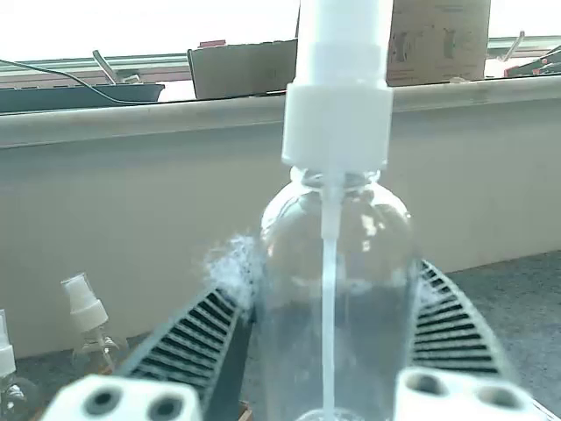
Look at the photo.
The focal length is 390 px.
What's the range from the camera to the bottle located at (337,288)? Approx. 9.7 cm
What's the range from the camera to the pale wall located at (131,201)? Approx. 44.3 cm
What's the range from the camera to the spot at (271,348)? Approx. 11.2 cm
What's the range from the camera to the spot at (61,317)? Approx. 45.2 cm
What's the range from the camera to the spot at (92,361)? Approx. 29.6 cm
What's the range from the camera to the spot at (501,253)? Approx. 58.6 cm
